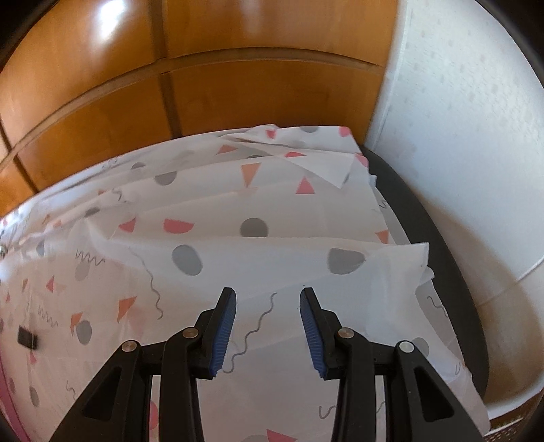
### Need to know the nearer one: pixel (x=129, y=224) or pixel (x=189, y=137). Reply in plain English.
In the depth comparison of pixel (x=129, y=224) and pixel (x=189, y=137), the closer one is pixel (x=129, y=224).

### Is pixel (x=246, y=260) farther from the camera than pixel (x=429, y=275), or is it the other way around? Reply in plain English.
In this photo, of pixel (x=246, y=260) and pixel (x=429, y=275), the more distant one is pixel (x=429, y=275).

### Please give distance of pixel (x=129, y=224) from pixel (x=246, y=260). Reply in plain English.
In the real scene, pixel (x=129, y=224) and pixel (x=246, y=260) are separated by 0.159 m, point to point.

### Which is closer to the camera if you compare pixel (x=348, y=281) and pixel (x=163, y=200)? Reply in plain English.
The nearer to the camera, of pixel (x=348, y=281) and pixel (x=163, y=200), is pixel (x=348, y=281).

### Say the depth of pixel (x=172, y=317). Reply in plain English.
From where the picture was taken, pixel (x=172, y=317) is about 0.172 m away.

